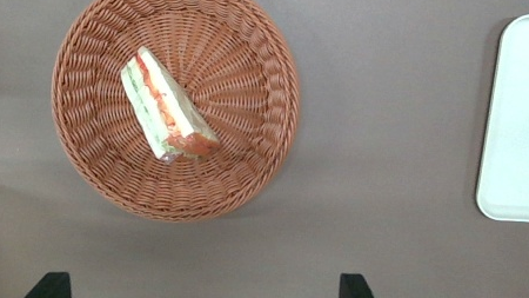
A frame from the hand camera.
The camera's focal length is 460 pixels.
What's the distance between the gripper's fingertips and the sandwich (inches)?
The straight-line distance between the gripper tips and the sandwich is 12.6 inches.
